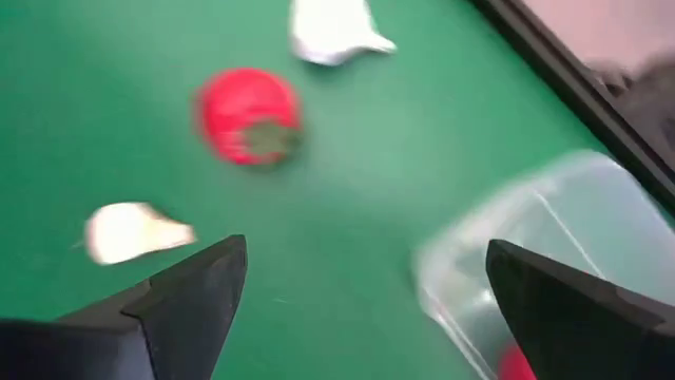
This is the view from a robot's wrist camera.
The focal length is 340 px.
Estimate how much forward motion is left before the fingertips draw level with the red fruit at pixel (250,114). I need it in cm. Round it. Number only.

12

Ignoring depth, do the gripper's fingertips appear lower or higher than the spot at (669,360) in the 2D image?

higher

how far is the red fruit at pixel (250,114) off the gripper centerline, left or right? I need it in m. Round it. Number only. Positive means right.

-0.07

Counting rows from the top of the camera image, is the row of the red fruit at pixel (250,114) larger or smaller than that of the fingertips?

smaller

